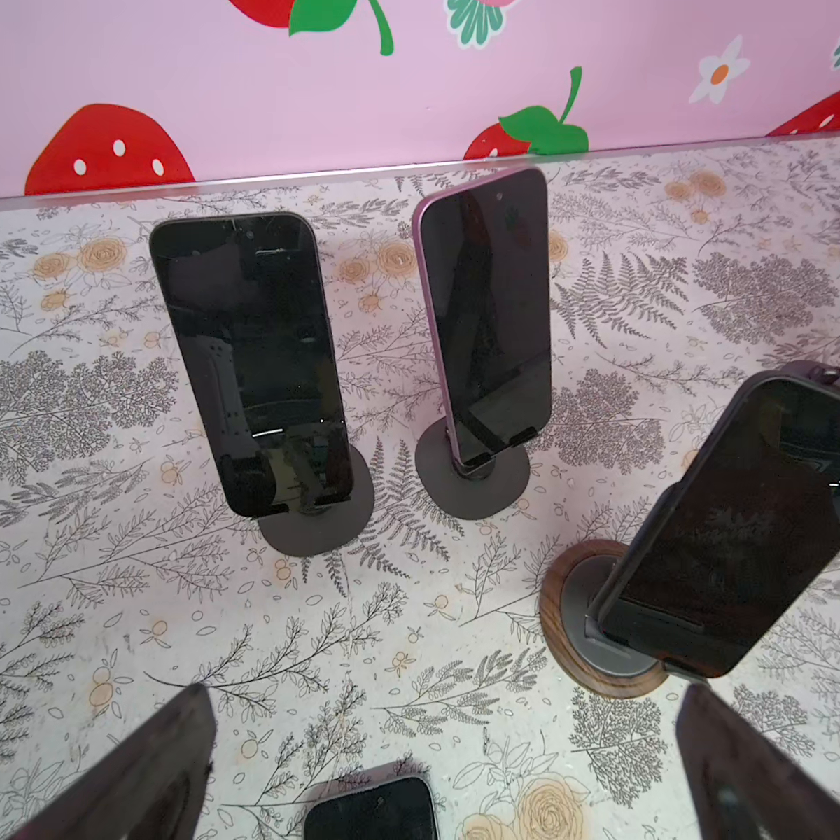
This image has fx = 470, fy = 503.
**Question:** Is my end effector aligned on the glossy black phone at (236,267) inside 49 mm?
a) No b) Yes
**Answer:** a

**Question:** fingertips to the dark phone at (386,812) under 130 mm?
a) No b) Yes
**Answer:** a

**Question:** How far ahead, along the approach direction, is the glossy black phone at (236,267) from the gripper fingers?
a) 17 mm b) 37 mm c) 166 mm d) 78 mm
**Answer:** c

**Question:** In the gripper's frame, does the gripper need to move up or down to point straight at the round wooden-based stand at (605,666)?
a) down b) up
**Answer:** a

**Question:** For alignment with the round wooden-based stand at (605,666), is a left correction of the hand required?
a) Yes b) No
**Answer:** b

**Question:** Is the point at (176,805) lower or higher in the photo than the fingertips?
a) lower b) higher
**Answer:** a

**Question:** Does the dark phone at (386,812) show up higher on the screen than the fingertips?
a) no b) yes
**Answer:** a

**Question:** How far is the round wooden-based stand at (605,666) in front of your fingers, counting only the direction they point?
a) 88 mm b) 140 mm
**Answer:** b

